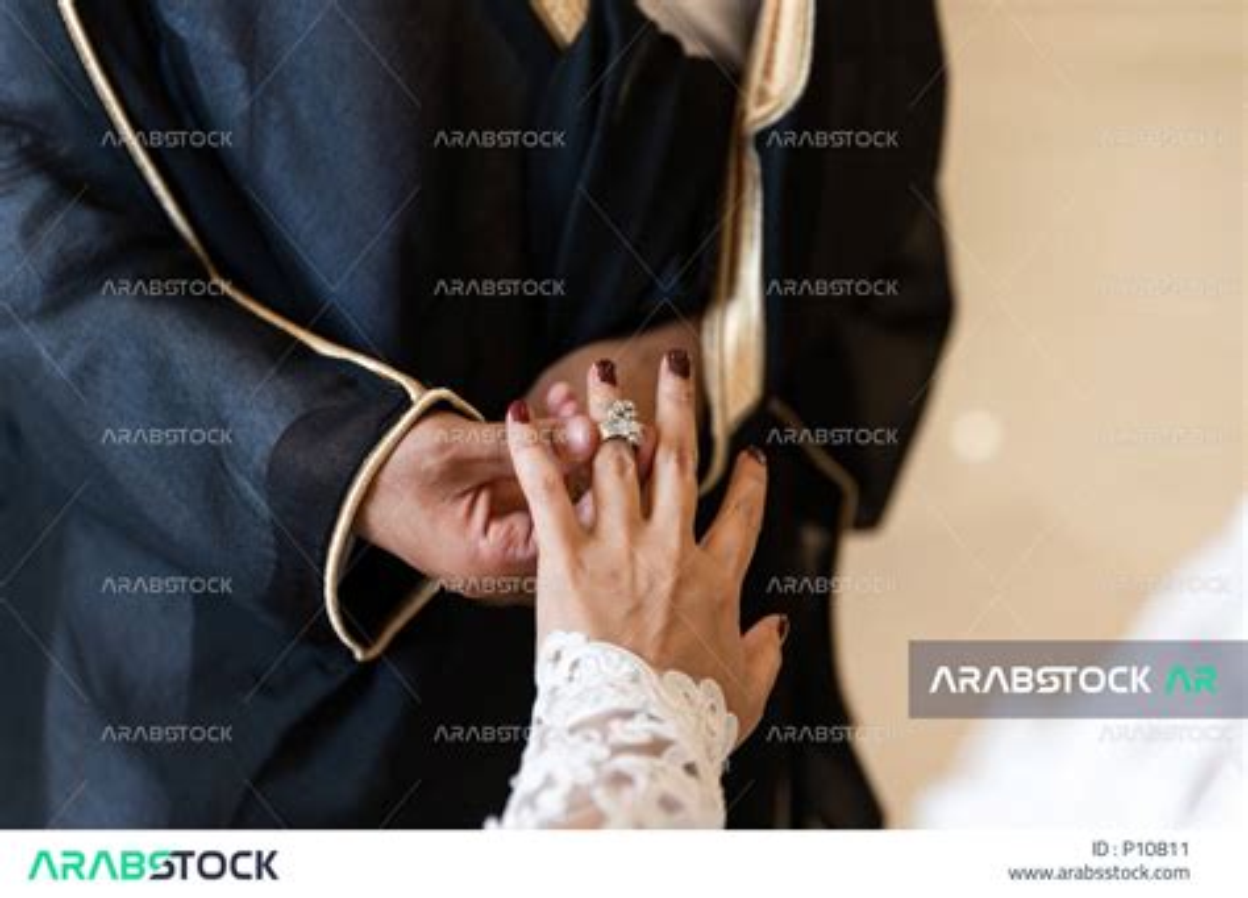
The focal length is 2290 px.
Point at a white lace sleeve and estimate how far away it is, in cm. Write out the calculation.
Location: (620, 743)
Edge pixels: (530, 733), (728, 754)
Size in the image = sqrt((728 - 530)^2 + (754 - 733)^2) = 199 px
Real size ≈ 8.5 cm
Depth = focal length * real size / size in the image = 2290 * 8.5 / 199 = 97.8 cm
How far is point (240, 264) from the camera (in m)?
1.086
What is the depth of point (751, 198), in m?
1.121
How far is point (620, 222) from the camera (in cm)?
110.3
